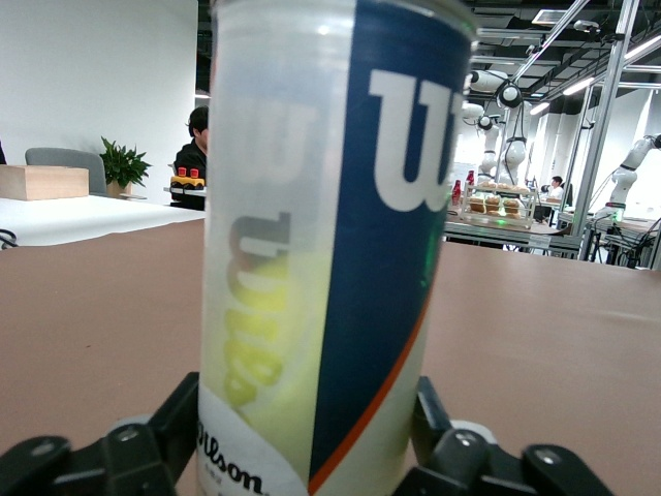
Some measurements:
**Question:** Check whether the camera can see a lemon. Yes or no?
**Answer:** no

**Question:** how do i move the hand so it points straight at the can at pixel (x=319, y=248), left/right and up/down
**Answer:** right 0.7 cm and up 6.9 cm

